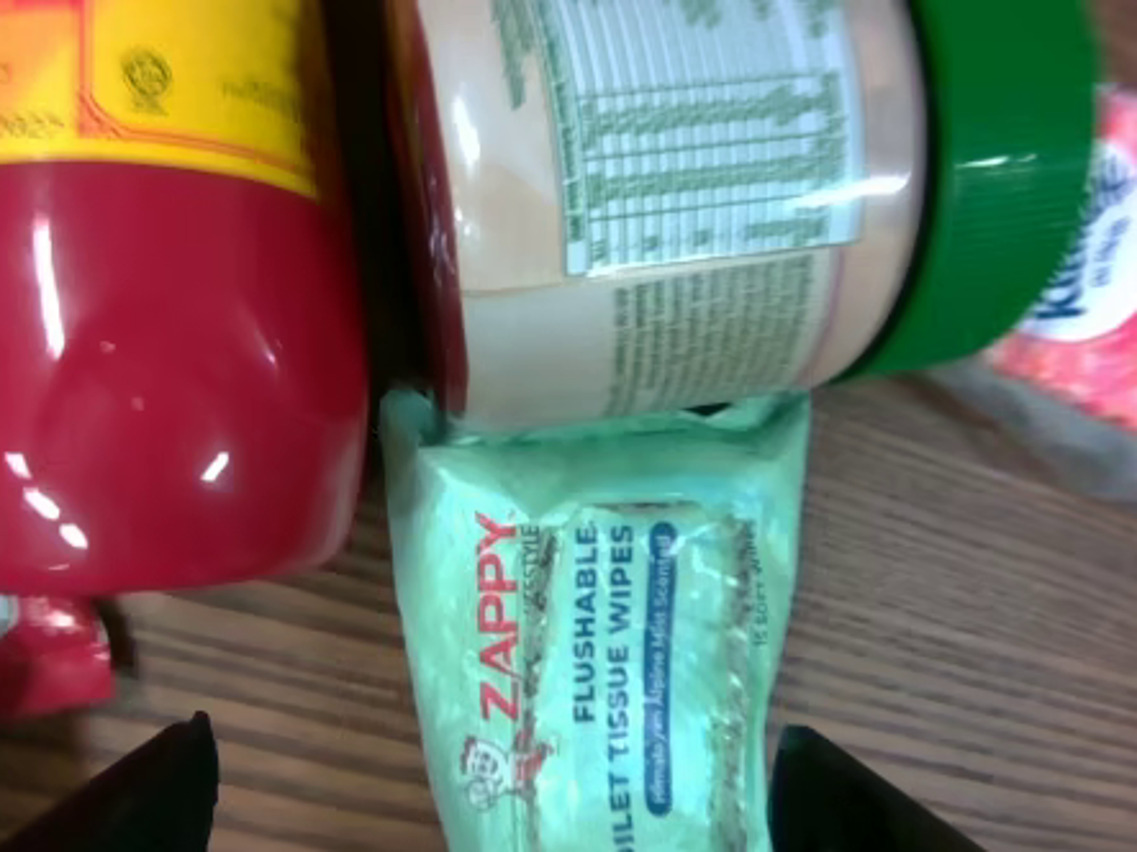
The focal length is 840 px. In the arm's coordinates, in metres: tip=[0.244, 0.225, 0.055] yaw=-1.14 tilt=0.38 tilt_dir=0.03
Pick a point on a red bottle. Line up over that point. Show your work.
Red bottle: pixel (132, 388)
Spot straight below the gripper: (454, 650)
Offset right in the picture ≈ -0.041 m
Offset up in the picture ≈ 0.042 m
Picture right, in the arm's axes = (cos(yaw), sin(yaw)) = (cos(-1.14), sin(-1.14)) = (0.418, -0.909)
Picture up, in the arm's axes = (-sin(yaw), cos(yaw)) = (0.909, 0.418)
Move = offset right × picture right + offset up × picture up = -0.041 × (0.418, -0.909) + 0.042 × (0.909, 0.418) = (0.021, 0.055) m
Goal = tip + move = (0.244, 0.225) + (0.021, 0.055) = (0.265, 0.280) m
Distance to move = √(0.021² + 0.055²) = 0.059 m
Lined up before the move (within 0.02 m)? 0.059 ≥ 0.02, so no
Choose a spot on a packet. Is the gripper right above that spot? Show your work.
Packet: pixel (594, 540)
Spot straight below the gripper: (454, 650)
Offset right in the picture ≈ 0.022 m
Offset up in the picture ≈ 0.019 m
Picture right, in the arm's axes = (cos(yaw), sin(yaw)) = (cos(-1.14), sin(-1.14)) = (0.418, -0.909)
Picture up, in the arm's axes = (-sin(yaw), cos(yaw)) = (0.909, 0.418)
Move = offset right × picture right + offset up × picture up = 0.022 × (0.418, -0.909) + 0.019 × (0.909, 0.418) = (0.026, -0.012) m
Goal = tip + move = (0.244, 0.225) + (0.026, -0.012) = (0.270, 0.213) m
Distance to move = √(0.026² + (-0.012)²) = 0.029 m
Lined up (within 0.02 m)? 0.029 ≥ 0.02, so no
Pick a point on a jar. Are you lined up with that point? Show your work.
Jar: pixel (748, 188)
Spot straight below the gripper: (454, 650)
Offset right in the picture ≈ 0.030 m
Offset up in the picture ≈ 0.065 m
Picture right, in the arm's axes = (cos(yaw), sin(yaw)) = (cos(-1.14), sin(-1.14)) = (0.418, -0.909)
Picture up, in the arm's axes = (-sin(yaw), cos(yaw)) = (0.909, 0.418)
Move = offset right × picture right + offset up × picture up = 0.030 × (0.418, -0.909) + 0.065 × (0.909, 0.418) = (0.072, 0.000) m
Goal = tip + move = (0.244, 0.225) + (0.072, 0.000) = (0.316, 0.225) m
Distance to move = √(0.072² + 0.000²) = 0.072 m
Lined up (within 0.02 m)? 0.072 ≥ 0.02, so no
